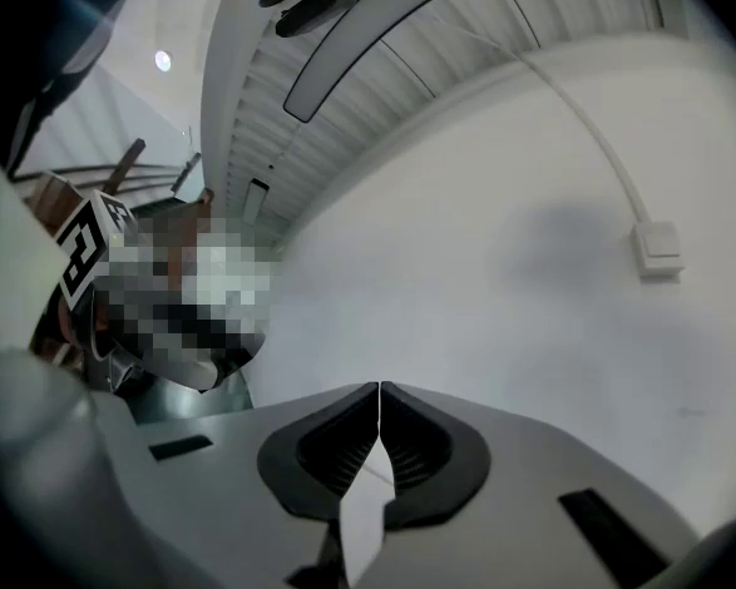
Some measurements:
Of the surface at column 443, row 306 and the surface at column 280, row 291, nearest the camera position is the surface at column 443, row 306.
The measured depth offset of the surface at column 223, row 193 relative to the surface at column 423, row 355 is 1.5 m.
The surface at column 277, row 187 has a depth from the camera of 1.9 m.
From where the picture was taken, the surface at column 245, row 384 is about 2.2 m away.
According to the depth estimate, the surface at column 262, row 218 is 2.5 m from the camera.
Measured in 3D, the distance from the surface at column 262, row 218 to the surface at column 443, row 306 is 3.0 m.
